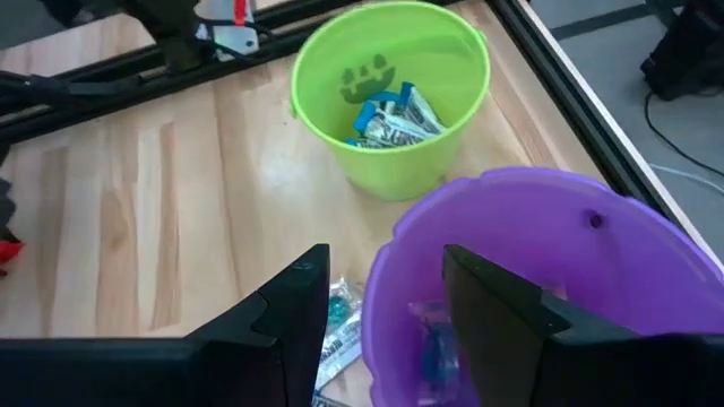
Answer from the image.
The nearer to the camera, of the point at (625, 22) and the point at (191, 310), is the point at (191, 310).
The z-distance from the camera to the point at (370, 234) is 34 cm.
The camera is separated from the point at (631, 286) by 22 cm.
The point at (370, 234) and the point at (601, 136) sit about 24 cm from each other.
The range from the camera to the point at (601, 136) is 34 cm.
In this image, the depth of the point at (534, 239) is roughly 25 cm.
The point at (534, 239) lies at a distance from the point at (625, 22) of about 172 cm.
